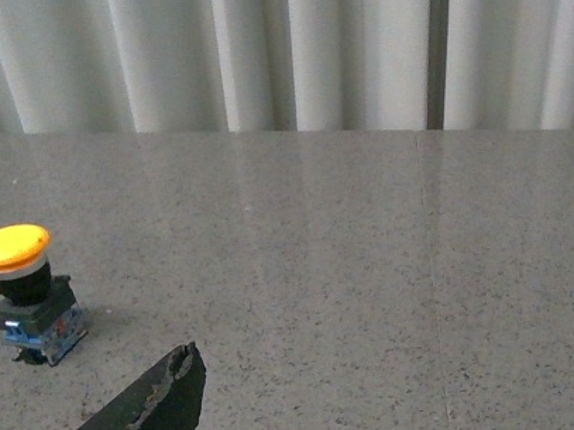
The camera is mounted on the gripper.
[request] Distance between end-effector fingertips and the yellow button at <26, 289>?
[1] 11.9 centimeters
[2] 28.5 centimeters
[3] 44.0 centimeters
[4] 18.4 centimeters
[reply] 2
